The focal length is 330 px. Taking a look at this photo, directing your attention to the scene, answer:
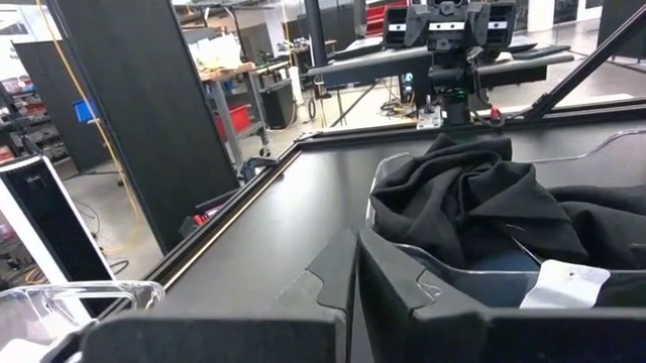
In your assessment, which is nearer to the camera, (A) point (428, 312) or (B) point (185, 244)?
(A) point (428, 312)

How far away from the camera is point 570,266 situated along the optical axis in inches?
7.34

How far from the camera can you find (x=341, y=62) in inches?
46.48

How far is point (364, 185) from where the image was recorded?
544mm

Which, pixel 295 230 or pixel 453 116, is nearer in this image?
pixel 295 230

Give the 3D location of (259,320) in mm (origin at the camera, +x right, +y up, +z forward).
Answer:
(-7, -14, 34)

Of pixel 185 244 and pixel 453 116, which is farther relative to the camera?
pixel 453 116

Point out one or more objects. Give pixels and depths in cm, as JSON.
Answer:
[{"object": "white tag", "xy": [565, 282], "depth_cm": 18.4}]

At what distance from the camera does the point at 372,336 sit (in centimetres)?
8.4

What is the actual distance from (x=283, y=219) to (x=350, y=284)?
1.419 feet

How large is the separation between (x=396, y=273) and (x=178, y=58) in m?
1.87

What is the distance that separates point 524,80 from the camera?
0.96 meters

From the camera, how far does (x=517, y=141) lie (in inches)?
22.79

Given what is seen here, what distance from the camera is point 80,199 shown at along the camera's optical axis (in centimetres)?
355.3

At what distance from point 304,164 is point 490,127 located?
387 millimetres

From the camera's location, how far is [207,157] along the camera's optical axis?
1.80 m

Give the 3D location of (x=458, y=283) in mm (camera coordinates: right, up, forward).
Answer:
(88, -66, 215)

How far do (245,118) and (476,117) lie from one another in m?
2.98
